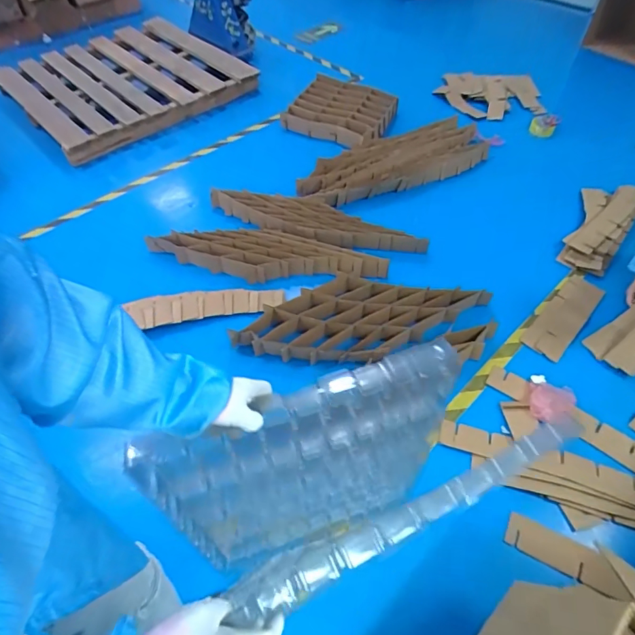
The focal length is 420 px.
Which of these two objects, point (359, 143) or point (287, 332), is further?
point (359, 143)

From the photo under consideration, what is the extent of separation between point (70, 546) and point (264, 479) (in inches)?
11.54

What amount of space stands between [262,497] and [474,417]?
74.7 centimetres

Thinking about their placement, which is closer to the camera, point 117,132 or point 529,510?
point 529,510

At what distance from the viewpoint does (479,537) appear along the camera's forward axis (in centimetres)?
104.8

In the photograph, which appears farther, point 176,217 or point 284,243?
point 176,217

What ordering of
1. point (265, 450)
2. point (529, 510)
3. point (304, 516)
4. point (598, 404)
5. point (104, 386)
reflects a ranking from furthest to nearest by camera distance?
point (598, 404) > point (529, 510) > point (304, 516) > point (265, 450) > point (104, 386)

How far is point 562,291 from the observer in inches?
57.15

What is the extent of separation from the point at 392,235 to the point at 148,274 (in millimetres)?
963

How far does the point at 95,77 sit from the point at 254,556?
8.189 feet

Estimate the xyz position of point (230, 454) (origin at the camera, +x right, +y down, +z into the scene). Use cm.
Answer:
(-11.8, 18.6, 57.5)

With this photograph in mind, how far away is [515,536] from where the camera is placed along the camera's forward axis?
1.021 meters

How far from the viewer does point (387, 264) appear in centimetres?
150.8

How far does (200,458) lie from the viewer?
0.550 m

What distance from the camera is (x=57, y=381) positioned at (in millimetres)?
334

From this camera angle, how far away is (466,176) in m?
1.880

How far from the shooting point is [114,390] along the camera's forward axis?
395 millimetres

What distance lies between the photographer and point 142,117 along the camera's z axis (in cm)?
214.0

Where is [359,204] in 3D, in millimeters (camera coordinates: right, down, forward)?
(173, -465, 1749)

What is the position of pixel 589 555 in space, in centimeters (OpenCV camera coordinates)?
(61.6, 53.9, 95.9)

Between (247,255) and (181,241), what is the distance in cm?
27.1

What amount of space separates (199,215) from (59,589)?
164.4 cm

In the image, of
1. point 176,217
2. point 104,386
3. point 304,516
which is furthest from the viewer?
point 176,217
